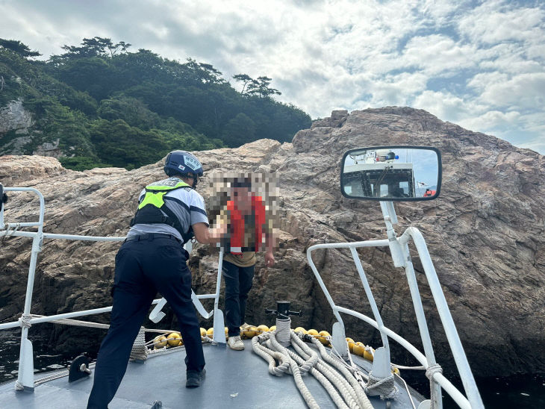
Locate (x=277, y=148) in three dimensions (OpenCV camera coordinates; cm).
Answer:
(17, -192, 1197)

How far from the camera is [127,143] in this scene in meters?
25.8

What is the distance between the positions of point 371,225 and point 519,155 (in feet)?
17.0

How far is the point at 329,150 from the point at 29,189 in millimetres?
8269

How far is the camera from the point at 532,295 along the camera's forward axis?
6.68 meters

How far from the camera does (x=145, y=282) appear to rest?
2.11m

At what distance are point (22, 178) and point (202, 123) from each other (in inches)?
1172

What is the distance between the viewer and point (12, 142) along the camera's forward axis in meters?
22.9

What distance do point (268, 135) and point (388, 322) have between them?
3570cm

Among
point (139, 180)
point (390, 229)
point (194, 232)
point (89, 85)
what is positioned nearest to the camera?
point (390, 229)

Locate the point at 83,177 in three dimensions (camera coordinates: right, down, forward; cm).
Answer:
(-557, -81, 1037)

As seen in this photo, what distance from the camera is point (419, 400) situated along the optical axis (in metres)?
2.33

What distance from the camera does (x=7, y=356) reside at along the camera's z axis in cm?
635

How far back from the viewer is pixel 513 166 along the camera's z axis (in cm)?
880

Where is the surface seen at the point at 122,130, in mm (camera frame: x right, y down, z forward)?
(-11202, -5531, 26109)

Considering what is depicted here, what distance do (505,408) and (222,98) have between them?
131ft

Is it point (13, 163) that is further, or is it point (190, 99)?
point (190, 99)

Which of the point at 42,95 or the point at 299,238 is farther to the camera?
the point at 42,95

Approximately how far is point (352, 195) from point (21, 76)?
34.4m

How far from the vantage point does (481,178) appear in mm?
8672

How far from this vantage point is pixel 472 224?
7.58 m

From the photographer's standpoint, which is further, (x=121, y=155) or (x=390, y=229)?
(x=121, y=155)

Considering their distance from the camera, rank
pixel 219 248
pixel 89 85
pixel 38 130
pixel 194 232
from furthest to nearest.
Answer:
pixel 89 85 → pixel 38 130 → pixel 219 248 → pixel 194 232
